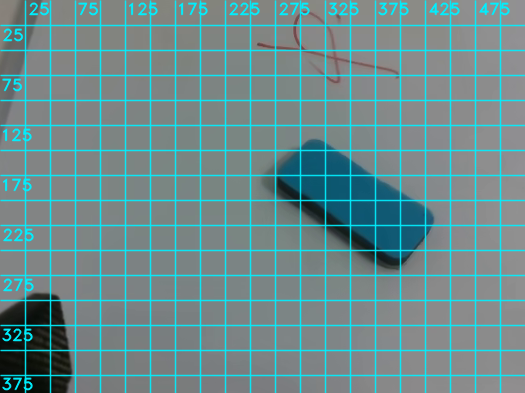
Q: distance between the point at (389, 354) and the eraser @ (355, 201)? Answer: 10.3 centimeters
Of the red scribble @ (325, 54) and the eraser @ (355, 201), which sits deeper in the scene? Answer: the red scribble
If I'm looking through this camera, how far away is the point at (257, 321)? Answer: 38.1 centimeters
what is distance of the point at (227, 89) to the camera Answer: 45.6 centimeters
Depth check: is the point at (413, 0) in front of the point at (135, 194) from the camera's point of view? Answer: no
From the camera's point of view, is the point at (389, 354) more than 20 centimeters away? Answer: yes
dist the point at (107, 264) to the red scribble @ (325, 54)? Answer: 24.0 centimeters
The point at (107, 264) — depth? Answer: 39.2 centimeters
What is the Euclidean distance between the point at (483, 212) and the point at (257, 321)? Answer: 18.3 centimeters
